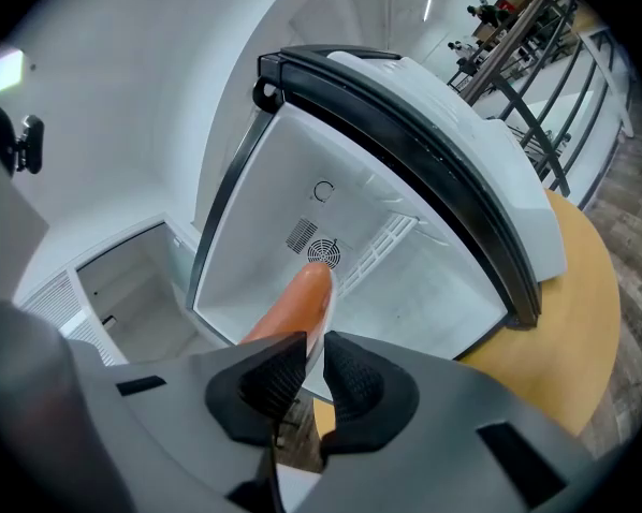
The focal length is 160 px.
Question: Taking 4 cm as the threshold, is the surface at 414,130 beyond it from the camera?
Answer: yes

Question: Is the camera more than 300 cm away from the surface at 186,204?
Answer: no

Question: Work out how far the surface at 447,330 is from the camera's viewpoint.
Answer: 22.6 cm

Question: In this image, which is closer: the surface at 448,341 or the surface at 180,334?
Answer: the surface at 448,341

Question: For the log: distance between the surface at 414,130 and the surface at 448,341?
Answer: 30.0 cm

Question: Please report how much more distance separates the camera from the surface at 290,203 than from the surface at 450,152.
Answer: 26.5 cm

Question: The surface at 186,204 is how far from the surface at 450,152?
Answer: 159.6 cm

